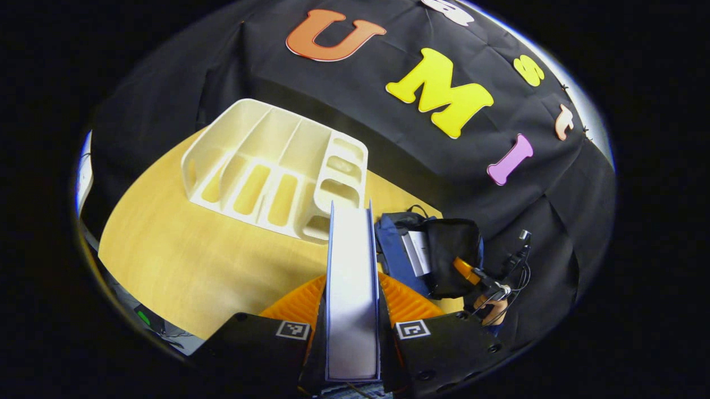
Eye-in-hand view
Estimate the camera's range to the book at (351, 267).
112 mm
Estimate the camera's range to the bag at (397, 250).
504 mm
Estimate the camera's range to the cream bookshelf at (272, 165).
461 mm
